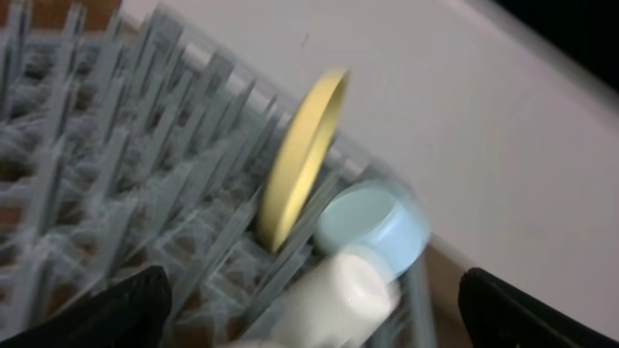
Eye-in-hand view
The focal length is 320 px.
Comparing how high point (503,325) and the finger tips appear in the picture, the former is lower.
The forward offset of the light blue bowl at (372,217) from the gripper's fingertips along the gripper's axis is 19.5 centimeters.
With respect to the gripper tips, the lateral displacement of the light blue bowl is 6.2 centimeters to the right.
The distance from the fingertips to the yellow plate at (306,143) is 15.5 centimeters.
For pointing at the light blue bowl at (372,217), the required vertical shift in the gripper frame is down.
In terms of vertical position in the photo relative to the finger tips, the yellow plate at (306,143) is further up.
